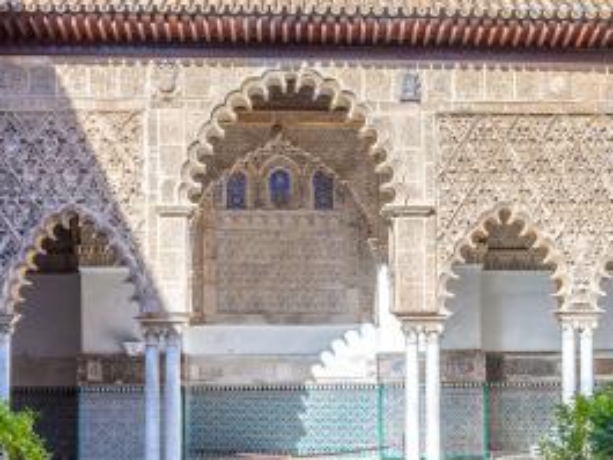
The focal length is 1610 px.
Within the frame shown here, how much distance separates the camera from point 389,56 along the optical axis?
17.5 m

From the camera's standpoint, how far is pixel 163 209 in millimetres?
17321

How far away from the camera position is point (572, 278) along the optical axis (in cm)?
1781

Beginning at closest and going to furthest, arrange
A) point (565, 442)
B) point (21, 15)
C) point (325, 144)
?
point (565, 442) < point (21, 15) < point (325, 144)

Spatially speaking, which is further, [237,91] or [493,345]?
[493,345]

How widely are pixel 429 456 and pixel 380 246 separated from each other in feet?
15.9

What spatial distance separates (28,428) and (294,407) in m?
9.09

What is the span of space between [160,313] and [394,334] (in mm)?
5390

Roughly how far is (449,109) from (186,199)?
3.03 metres

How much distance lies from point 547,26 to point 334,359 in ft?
22.5

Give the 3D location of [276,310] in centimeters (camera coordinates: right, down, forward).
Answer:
(-42, 112, 2233)

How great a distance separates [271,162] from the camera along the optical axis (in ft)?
74.1

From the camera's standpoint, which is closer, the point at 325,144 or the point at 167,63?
the point at 167,63

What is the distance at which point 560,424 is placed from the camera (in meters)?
13.6

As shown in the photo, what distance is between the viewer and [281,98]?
20171mm

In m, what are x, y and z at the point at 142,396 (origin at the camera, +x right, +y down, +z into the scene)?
(-2.15, 2.18, 21.09)

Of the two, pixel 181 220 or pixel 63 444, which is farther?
pixel 63 444

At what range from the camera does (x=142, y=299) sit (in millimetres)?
17389

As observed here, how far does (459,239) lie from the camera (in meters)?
17.6

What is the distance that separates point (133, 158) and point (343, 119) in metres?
3.83

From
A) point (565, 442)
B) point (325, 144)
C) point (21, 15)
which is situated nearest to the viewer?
point (565, 442)

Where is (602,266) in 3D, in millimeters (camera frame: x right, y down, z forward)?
(3261, 408, 17768)

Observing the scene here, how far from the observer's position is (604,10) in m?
16.8
